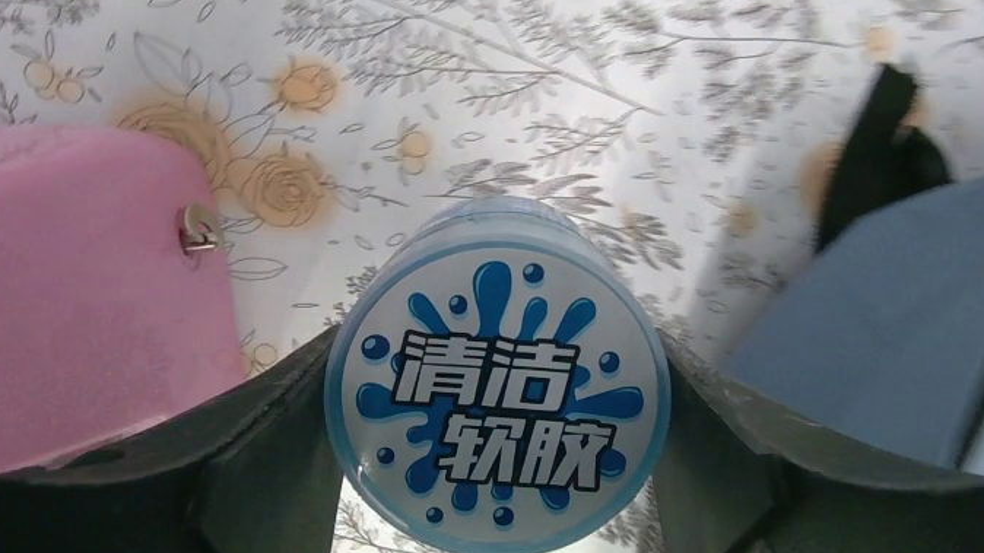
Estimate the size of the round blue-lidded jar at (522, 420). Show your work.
True span ≈ 6.4 cm
Edge pixels: (384, 267), (611, 519)
Span in pixels = sqrt((611 - 384)^2 + (519 - 267)^2) = 339 px
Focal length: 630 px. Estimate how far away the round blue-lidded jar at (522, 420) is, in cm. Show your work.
Depth = focal length * true span / span in pixels = 630 * 6.4 / 339 = 11.9 cm
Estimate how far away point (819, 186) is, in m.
0.29
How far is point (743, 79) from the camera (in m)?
0.28
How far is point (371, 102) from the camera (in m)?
0.24
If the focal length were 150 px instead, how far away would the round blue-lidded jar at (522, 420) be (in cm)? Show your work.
Depth = focal length * true span / span in pixels = 150 * 6.4 / 339 = 2.8 cm
